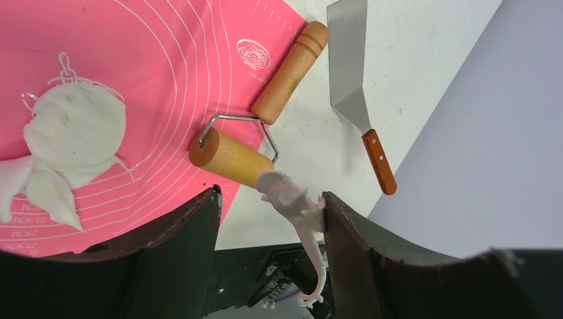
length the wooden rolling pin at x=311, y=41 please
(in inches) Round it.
5 inches.

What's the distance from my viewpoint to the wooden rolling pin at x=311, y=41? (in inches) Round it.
11 inches.

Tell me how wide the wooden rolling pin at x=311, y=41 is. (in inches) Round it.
1 inch.

